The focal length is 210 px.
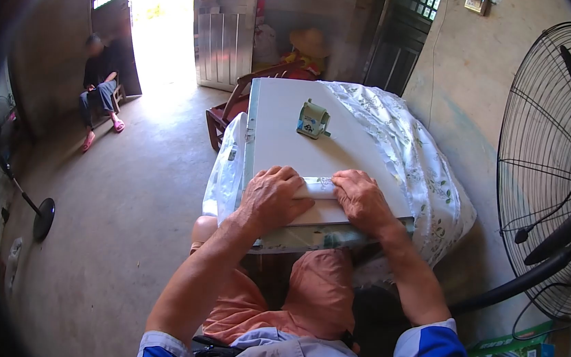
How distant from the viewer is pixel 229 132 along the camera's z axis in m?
0.651

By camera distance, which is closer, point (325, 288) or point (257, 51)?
point (325, 288)

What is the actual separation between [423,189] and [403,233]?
170 mm

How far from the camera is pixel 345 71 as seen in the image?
64.36 inches

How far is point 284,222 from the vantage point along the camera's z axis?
348 mm

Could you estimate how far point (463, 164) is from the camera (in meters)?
0.543

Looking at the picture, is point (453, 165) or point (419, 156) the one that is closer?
point (419, 156)

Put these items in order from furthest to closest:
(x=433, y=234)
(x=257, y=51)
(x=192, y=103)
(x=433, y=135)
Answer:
(x=192, y=103) > (x=257, y=51) > (x=433, y=135) > (x=433, y=234)

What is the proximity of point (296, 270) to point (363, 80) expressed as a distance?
5.477 ft

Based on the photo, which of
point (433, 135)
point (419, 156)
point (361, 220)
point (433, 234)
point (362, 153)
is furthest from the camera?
point (433, 135)

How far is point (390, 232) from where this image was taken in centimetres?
31.2

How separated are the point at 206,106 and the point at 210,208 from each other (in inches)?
50.97

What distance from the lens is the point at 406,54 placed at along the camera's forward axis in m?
1.371

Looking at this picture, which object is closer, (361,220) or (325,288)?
(361,220)

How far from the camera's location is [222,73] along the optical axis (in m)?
1.645

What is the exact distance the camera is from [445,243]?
0.405m

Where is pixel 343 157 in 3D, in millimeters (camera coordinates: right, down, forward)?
(140, -52, 497)

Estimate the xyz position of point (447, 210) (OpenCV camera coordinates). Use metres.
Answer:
(0.382, 0.074, 0.388)

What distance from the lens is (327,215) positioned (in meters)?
0.381

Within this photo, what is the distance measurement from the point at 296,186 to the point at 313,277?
0.312 metres

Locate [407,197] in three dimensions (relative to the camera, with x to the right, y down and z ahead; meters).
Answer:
(0.271, 0.042, 0.415)

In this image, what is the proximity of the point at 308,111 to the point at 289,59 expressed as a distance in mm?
1459

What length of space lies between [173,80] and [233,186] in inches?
77.33
